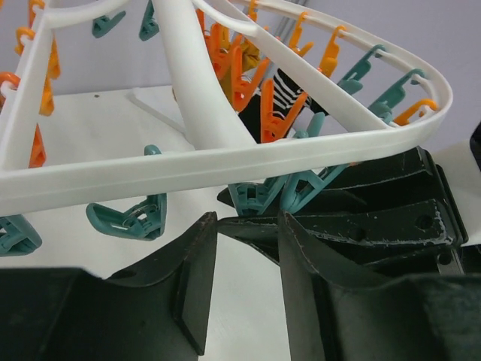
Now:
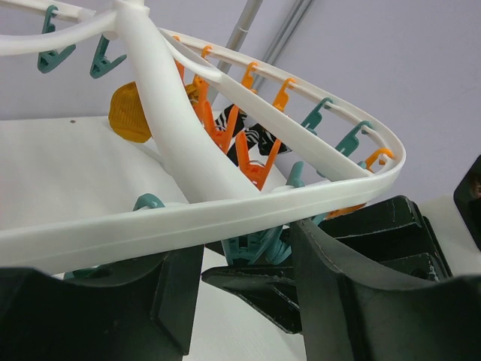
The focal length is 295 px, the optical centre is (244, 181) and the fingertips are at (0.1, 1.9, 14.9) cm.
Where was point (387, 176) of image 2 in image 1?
[412, 128]
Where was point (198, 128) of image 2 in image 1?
[209, 82]
